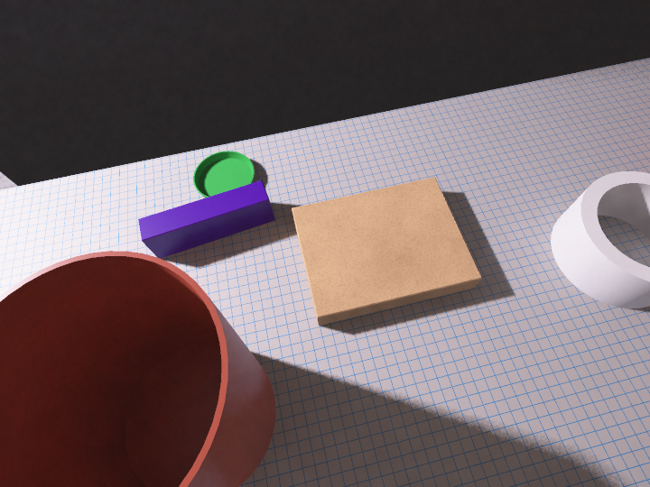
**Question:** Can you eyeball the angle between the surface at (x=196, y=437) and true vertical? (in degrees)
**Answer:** 90°

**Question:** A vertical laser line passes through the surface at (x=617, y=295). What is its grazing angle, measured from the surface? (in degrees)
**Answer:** 0°

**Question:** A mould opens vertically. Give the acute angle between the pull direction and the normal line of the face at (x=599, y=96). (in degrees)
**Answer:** 0°

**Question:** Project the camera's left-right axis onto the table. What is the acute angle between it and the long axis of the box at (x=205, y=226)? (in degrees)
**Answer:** 20°

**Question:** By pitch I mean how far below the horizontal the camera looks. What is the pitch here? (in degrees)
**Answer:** 62°

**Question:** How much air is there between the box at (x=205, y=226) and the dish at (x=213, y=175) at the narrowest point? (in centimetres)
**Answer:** 1.0 centimeters

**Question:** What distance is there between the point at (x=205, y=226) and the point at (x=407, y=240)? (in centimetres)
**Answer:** 17.0 centimeters

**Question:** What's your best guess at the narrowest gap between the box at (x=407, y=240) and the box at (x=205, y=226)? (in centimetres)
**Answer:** 1.7 centimeters

